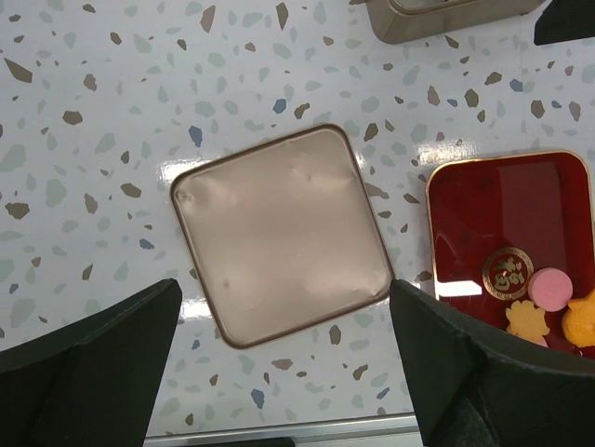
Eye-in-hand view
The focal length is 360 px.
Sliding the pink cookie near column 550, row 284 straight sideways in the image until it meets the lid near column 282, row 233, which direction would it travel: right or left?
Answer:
left
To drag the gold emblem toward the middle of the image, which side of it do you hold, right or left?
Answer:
left
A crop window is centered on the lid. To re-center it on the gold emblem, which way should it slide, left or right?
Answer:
right
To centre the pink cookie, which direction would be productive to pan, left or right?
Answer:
right
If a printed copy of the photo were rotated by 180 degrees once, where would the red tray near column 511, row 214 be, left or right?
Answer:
left
